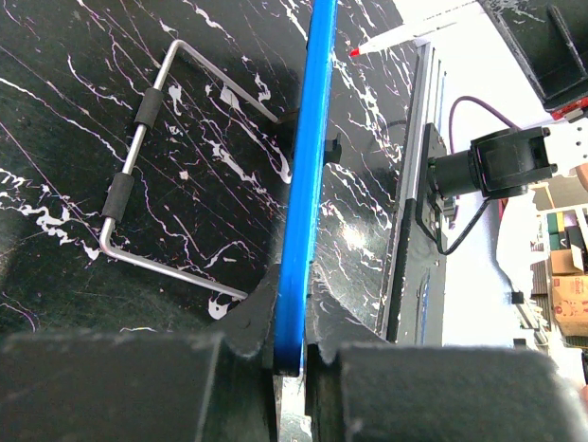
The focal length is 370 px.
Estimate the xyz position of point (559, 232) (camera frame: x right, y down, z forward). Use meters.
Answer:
(2.323, 0.104, 3.185)

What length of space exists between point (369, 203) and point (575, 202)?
3529mm

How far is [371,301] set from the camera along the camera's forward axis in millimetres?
390

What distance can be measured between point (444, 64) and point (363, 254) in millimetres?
558

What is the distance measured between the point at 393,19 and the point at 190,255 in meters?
0.531

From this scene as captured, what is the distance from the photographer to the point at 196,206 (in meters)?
0.244

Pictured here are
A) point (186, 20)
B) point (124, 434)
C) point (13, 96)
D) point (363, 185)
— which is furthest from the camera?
point (363, 185)

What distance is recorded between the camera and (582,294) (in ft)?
9.405

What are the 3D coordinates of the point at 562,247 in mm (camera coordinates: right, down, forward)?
(2324, 226, 3140)

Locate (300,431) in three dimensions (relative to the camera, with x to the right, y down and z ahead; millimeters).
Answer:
(5, 161, 280)

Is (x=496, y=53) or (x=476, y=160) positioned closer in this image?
(x=476, y=160)

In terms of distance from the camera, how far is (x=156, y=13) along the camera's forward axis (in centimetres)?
24.6

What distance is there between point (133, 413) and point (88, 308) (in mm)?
182

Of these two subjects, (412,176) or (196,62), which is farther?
(412,176)

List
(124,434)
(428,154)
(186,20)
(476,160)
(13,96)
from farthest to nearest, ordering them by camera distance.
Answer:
(428,154) > (476,160) > (186,20) > (13,96) > (124,434)

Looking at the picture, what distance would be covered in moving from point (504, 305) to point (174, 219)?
2.591 ft

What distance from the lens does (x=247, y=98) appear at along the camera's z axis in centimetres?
29.7

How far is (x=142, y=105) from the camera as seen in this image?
0.730ft

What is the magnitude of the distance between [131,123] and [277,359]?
189 millimetres

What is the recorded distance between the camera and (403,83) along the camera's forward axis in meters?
0.565

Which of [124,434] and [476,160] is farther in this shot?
[476,160]

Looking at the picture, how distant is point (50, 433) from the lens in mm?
29

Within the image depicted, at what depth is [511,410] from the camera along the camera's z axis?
0.099 ft
